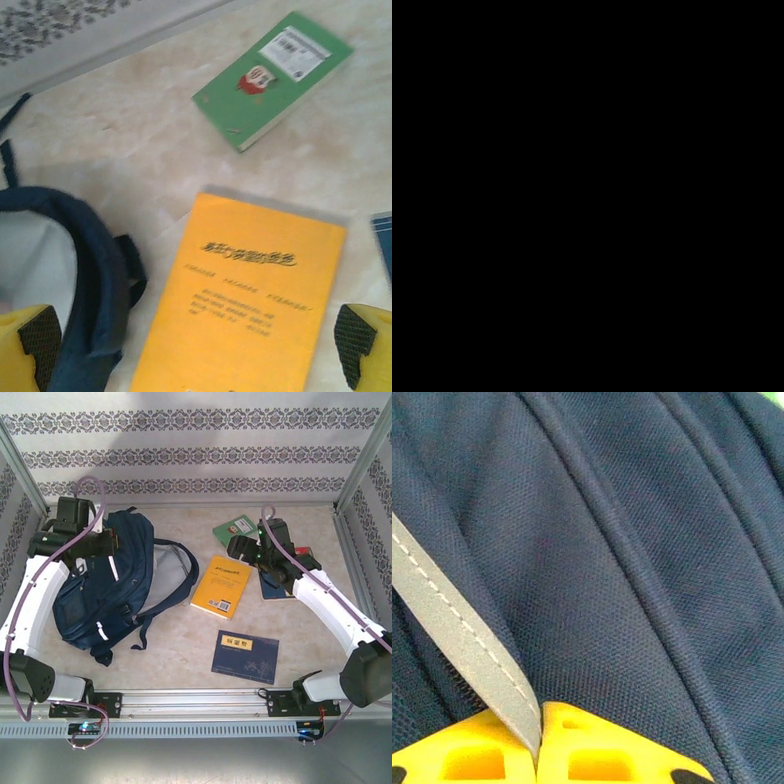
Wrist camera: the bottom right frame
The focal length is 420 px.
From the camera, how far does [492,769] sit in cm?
7.2

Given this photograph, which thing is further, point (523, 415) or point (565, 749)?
point (523, 415)

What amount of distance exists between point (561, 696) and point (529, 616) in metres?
0.020

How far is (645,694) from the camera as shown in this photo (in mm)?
99

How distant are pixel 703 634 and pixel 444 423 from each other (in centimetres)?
8.6

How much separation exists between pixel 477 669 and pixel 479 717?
0.048ft

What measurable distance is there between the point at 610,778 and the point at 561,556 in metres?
0.047

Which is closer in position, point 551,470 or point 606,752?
point 606,752

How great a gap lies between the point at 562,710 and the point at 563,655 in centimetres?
1.4

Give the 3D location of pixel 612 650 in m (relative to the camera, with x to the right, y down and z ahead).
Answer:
(0.005, 0.014, 0.098)

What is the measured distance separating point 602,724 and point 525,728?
1.6cm

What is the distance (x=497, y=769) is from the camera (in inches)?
2.81

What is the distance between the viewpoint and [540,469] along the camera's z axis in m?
0.099

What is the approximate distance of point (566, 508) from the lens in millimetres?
99

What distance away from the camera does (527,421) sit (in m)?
0.099

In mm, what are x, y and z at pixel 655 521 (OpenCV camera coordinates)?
(18, -18, 116)

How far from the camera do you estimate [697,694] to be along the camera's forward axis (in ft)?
0.345

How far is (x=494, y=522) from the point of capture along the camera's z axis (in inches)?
3.78

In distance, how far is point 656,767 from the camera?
0.067 meters

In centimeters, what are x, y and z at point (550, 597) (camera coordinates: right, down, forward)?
(-0.9, 0.2, 9.7)

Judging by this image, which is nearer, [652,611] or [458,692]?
[458,692]
